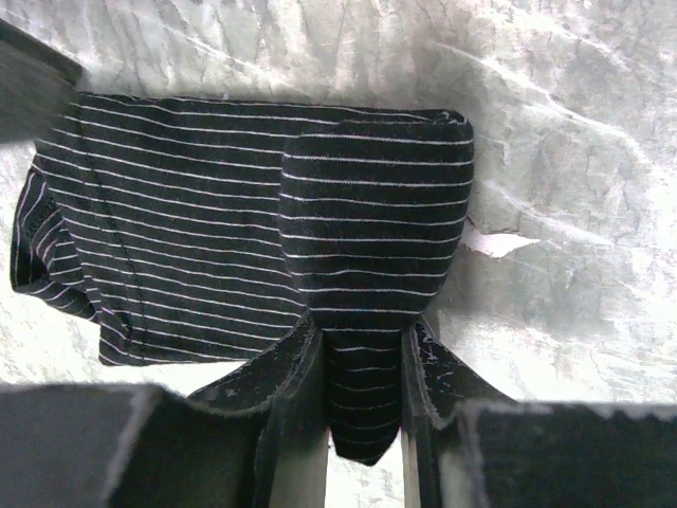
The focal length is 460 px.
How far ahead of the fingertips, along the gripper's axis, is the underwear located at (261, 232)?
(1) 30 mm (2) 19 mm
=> (2)
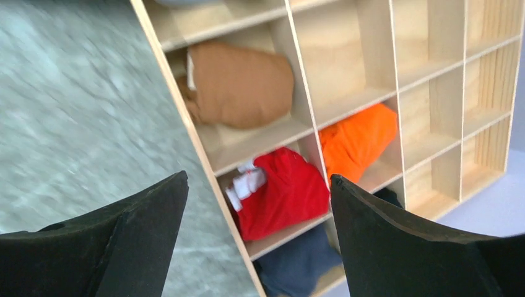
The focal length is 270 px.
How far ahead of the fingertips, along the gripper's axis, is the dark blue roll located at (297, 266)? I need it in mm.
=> 15 mm.
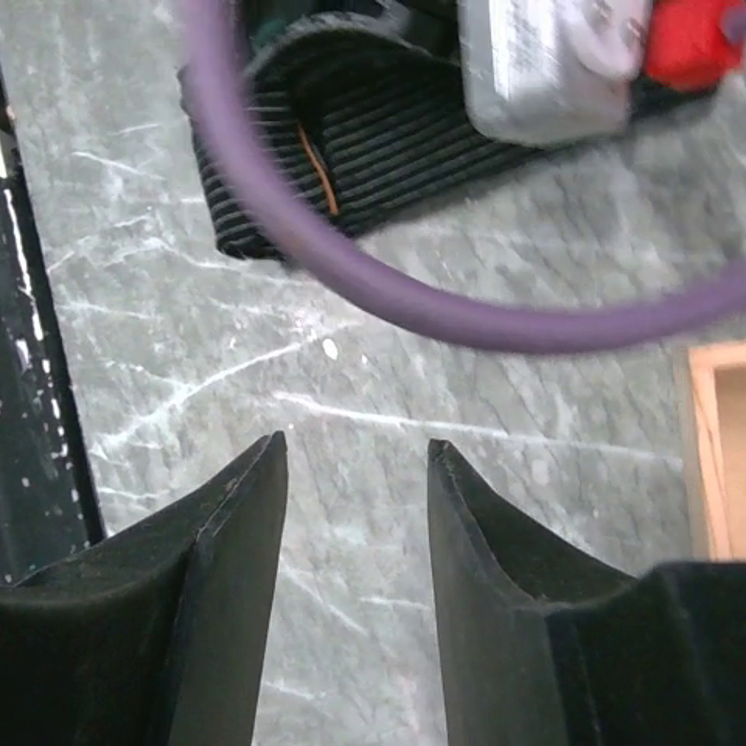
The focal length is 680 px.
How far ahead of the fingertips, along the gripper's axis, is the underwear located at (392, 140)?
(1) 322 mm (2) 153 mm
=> (2)
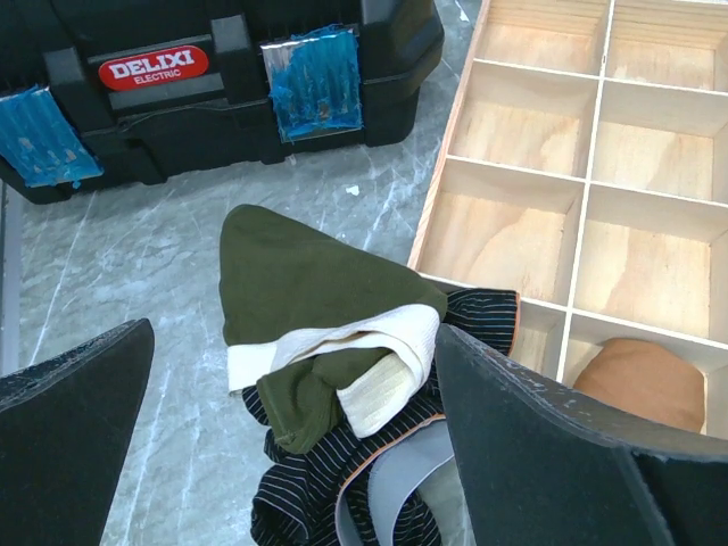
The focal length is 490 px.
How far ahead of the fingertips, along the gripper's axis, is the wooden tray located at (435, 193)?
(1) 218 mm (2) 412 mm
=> (1)
